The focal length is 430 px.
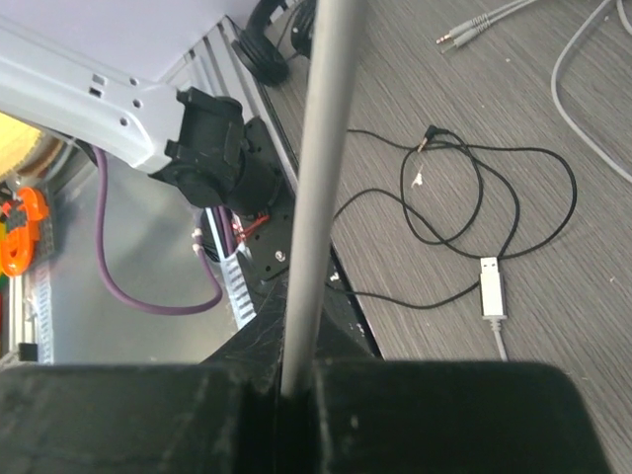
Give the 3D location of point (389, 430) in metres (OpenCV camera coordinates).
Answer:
(0.005, 0.014, 0.031)

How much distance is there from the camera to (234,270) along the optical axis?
18.67 inches

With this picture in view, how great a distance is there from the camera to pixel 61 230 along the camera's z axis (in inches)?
27.53

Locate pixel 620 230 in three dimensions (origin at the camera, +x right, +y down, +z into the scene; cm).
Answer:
(21.1, -0.4, 29.9)

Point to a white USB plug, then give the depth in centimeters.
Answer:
(490, 286), 32.7 centimeters

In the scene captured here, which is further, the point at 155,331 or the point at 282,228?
the point at 155,331

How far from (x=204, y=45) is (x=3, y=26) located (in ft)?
1.249

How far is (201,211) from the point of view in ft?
1.731

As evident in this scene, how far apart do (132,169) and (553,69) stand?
55.3 centimetres

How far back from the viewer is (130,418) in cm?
3.1

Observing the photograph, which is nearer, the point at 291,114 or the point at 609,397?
the point at 609,397

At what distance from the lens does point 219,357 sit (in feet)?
0.269

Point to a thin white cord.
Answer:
(320, 148)

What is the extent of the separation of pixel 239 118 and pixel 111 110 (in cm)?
11.0

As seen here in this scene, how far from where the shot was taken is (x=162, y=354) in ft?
1.628

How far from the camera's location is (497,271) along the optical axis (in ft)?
1.079

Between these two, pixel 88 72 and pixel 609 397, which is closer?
pixel 609 397

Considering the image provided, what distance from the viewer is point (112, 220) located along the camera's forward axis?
632mm

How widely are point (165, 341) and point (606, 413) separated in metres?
0.429
